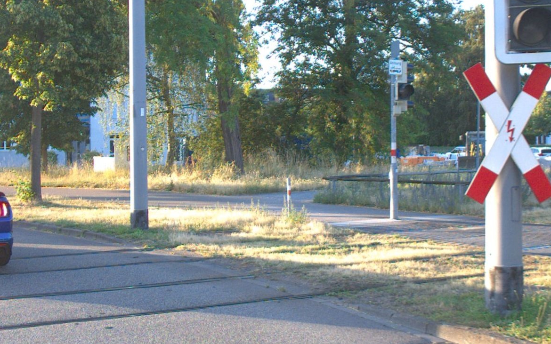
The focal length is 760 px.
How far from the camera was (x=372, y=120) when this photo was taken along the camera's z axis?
33844mm

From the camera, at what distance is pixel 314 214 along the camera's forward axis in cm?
1805

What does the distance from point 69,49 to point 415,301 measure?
488 inches

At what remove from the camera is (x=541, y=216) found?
55.5ft

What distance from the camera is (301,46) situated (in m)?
32.8

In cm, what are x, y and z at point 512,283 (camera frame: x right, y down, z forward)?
(270, 121, 891)

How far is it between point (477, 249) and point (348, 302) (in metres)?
4.97

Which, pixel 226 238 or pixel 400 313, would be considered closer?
pixel 400 313

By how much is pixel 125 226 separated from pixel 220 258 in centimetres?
368

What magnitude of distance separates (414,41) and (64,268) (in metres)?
29.4

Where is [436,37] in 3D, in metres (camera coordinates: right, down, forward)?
(7.23, -5.77, 34.62)

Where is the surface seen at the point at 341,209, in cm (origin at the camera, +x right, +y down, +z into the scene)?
(165, 90, 1919)

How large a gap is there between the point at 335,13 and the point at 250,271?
81.7 ft

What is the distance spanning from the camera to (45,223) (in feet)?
50.9

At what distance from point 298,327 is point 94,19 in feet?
46.8

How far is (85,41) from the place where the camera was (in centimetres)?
1864

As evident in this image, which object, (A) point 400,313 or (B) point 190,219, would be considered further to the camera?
(B) point 190,219

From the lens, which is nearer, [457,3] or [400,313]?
[400,313]

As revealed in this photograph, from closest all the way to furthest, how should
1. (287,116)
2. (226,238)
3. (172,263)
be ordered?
(172,263) → (226,238) → (287,116)

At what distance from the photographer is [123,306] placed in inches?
299

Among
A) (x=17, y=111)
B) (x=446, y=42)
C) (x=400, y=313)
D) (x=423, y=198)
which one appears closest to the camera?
(x=400, y=313)

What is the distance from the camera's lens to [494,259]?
11.4m

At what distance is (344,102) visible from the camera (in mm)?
32874
